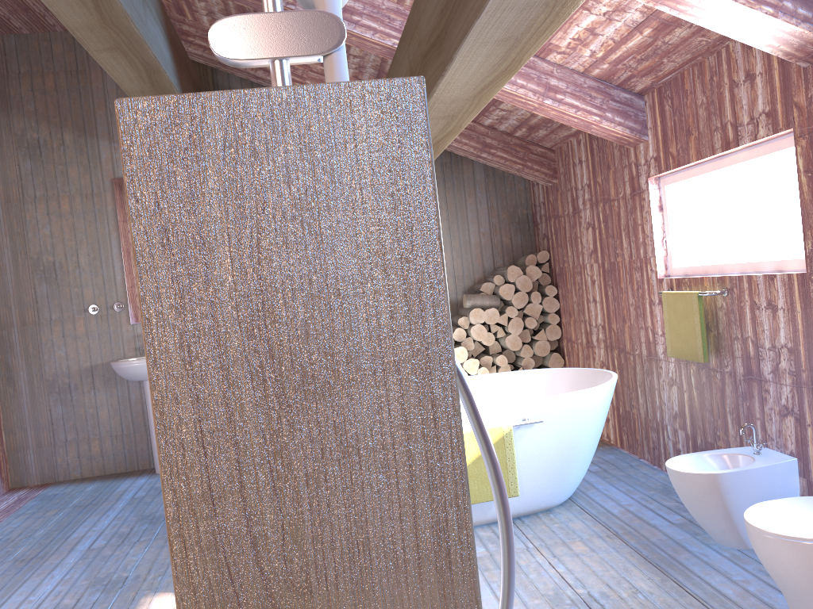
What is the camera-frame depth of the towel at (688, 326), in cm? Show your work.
Opposite edges: (681, 291), (688, 360)
Actual size parallel to the image plane: about 36.2 cm
Size in pixels = sqrt((688 - 681)^2 + (360 - 291)^2) = 69 px
Focal length: about 700 px
Distance from the camera = focal length * actual size / size in pixels = 700 * 36.2 / 69 = 367.2 cm
